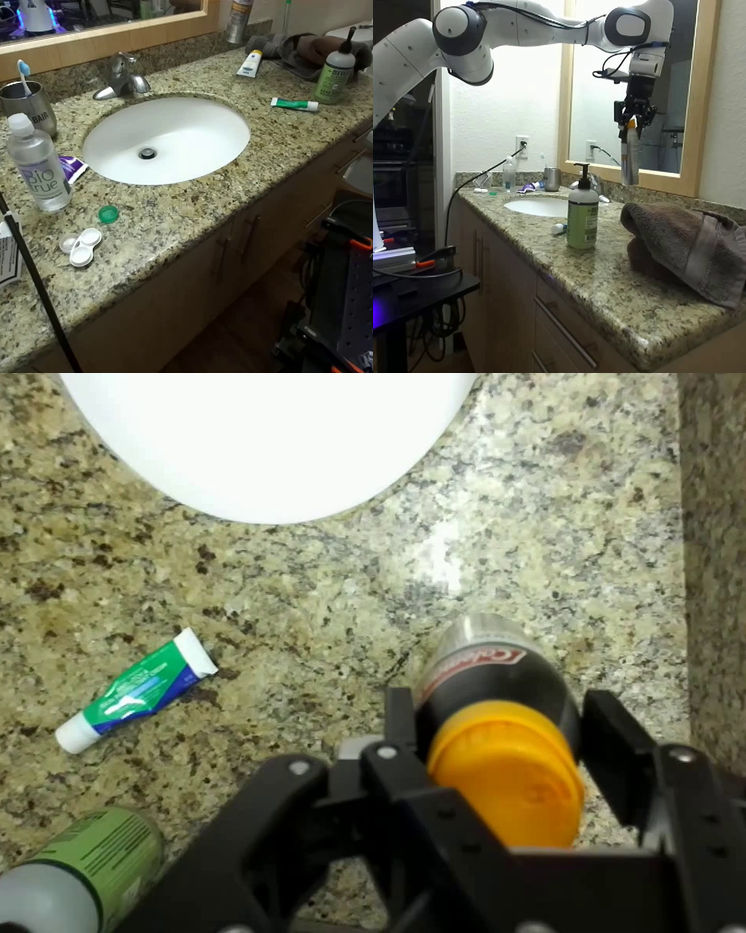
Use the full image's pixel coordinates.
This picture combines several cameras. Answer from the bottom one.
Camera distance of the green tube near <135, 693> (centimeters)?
39.8 centimeters
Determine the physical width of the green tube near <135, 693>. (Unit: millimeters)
33 millimeters
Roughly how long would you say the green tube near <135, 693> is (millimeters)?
118 millimeters
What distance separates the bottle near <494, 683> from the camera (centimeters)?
15.0 centimeters
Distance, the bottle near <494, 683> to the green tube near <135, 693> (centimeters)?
32.5 centimeters
